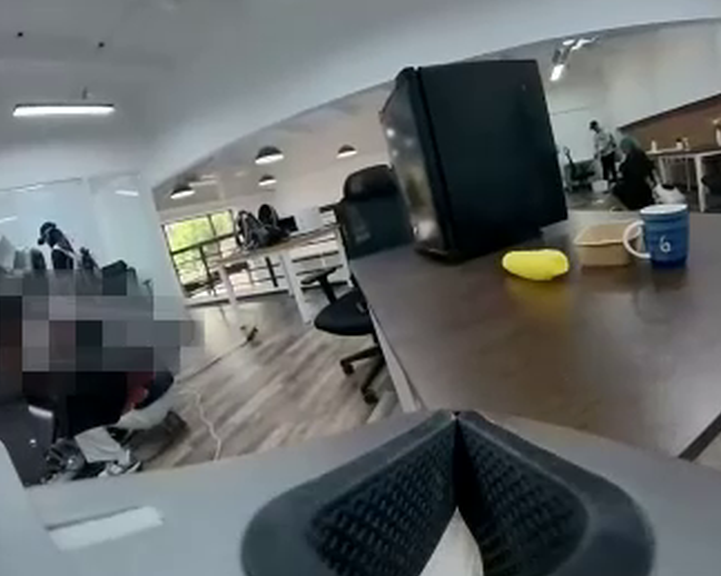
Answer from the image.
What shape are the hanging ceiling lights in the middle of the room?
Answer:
Domes, like upturned bowls
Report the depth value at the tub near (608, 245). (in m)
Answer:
About 0.48 metres.
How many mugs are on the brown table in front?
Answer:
One mug
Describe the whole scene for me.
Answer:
This is a wide, tilted view of an open office with a wood-look floor, white walls and hanging lights. A dark tabletop on the right holds a big black box-like object, something yellow, a small tan container and a blue cup, with an office chair beside it. Black gripper jaws show at the bottom, and people and more desks can be seen further back.
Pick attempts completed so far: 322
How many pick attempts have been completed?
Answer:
322 pick attempts
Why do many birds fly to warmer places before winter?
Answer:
They migrate mainly because food becomes hard to find where it is cold.
